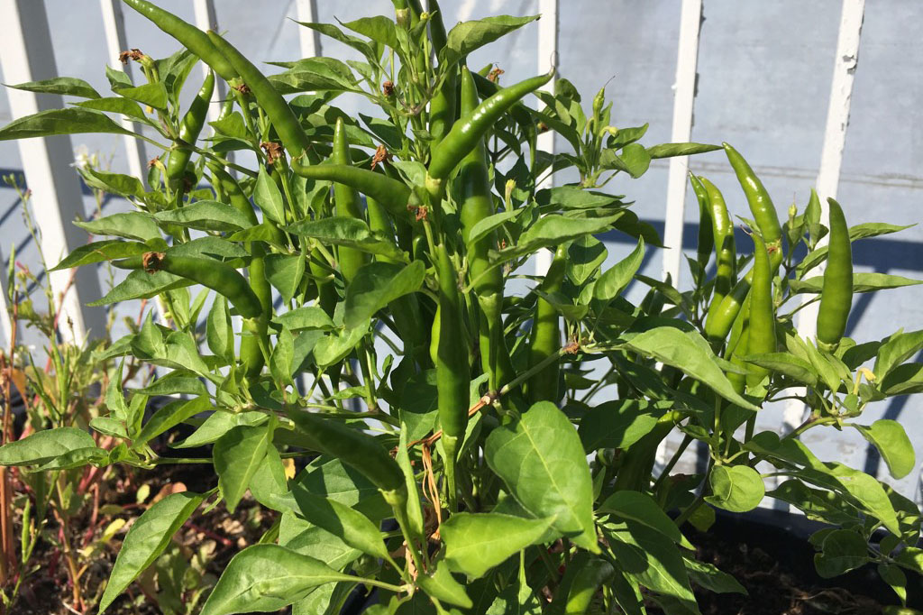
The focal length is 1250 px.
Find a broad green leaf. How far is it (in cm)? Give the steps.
Pixel: (547, 470)
Edge pixels: (516, 422), (595, 551)
Apparent span = √((595 − 516)² + (551 − 422)²) = 151 px
True span ≈ 5.3 cm
Distance from the camera = focal length × true span ÷ apparent span = 1250 × 5.3 ÷ 151 = 43.9 cm
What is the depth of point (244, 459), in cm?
43.9
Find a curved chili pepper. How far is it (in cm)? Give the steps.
Pixel: (345, 204)
Edge pixels: (340, 117), (351, 279)
Apparent span = √((351 − 340)² + (279 − 117)²) = 162 px
True span ≈ 6.2 cm
Distance from the camera = focal length × true span ÷ apparent span = 1250 × 6.2 ÷ 162 = 47.8 cm
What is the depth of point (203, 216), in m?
0.48
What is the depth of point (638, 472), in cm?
57.6
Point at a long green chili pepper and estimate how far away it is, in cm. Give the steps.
Pixel: (479, 247)
Edge pixels: (463, 68), (497, 389)
Apparent span = √((497 − 463)² + (389 − 68)²) = 323 px
True span ≈ 12.2 cm
Distance from the camera = focal length × true span ÷ apparent span = 1250 × 12.2 ÷ 323 = 47.2 cm
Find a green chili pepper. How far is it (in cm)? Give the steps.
Pixel: (450, 363)
Edge pixels: (444, 243), (453, 504)
Apparent span = √((453 − 444)² + (504 − 243)²) = 261 px
True span ≈ 9.2 cm
Distance from the camera = focal length × true span ÷ apparent span = 1250 × 9.2 ÷ 261 = 44.1 cm
